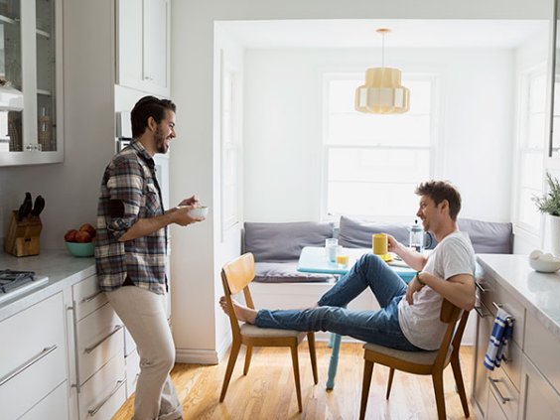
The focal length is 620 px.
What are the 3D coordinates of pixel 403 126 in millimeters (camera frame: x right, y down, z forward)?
(1045, -705, 5220)

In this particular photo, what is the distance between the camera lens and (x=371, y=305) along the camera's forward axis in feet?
15.0

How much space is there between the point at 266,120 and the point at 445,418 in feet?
9.87

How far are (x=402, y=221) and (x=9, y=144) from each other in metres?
3.37

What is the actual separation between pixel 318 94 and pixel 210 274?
1942 mm

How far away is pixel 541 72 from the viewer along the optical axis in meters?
4.46

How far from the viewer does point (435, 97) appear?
5117 mm

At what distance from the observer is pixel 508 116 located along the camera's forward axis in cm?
501

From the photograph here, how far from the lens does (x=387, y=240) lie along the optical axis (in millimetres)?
3559

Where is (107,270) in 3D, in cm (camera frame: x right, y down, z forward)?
(-76, 27, 277)

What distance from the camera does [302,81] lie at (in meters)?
5.16

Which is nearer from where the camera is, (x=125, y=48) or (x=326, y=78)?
(x=125, y=48)

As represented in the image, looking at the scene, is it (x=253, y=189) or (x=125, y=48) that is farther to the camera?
(x=253, y=189)

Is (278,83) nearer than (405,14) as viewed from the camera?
No

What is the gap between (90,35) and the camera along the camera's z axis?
3120 millimetres

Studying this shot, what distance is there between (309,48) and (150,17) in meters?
1.85

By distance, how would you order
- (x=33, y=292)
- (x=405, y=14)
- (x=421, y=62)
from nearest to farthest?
1. (x=33, y=292)
2. (x=405, y=14)
3. (x=421, y=62)

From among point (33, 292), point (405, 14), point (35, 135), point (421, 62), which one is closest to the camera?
point (33, 292)

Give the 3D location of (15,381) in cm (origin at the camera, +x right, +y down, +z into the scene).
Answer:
(-94, 61, 222)

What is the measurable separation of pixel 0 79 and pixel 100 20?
80 centimetres

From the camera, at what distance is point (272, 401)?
11.6 feet

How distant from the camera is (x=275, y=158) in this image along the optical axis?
525 cm

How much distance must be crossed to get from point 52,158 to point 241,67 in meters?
2.30
